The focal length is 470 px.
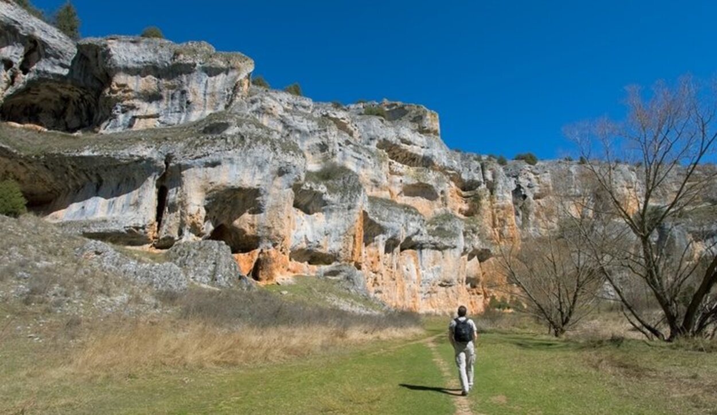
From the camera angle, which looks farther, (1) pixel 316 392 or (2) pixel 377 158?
(2) pixel 377 158

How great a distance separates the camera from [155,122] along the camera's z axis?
129 feet

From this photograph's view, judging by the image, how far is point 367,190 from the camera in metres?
50.6

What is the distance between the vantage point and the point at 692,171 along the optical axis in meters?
15.9

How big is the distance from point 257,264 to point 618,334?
2302cm

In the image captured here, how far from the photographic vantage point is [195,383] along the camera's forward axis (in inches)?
372

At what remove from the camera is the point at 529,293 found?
2538 centimetres

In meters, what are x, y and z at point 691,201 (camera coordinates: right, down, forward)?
(11.59, -0.22, 16.28)

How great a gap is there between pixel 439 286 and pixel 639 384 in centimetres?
4536

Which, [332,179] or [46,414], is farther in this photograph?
[332,179]

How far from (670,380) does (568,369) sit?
7.69 feet

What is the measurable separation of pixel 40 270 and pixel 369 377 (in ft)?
42.1

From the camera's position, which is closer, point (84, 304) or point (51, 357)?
point (51, 357)

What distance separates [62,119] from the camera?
4200 cm

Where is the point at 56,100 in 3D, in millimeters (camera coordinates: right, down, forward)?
(-26685, -9478, 41344)

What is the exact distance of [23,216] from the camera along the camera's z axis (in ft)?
75.6

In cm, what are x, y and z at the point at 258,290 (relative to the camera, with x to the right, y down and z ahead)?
(-582, 480, 2720)

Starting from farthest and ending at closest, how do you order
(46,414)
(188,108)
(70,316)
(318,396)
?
(188,108) > (70,316) > (318,396) > (46,414)

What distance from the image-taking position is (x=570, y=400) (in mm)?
7629

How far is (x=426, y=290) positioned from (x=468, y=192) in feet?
64.9

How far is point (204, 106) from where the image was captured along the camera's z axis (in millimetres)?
39969

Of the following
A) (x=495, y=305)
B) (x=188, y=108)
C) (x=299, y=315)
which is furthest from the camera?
(x=495, y=305)

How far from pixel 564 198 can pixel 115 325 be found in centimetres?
2078
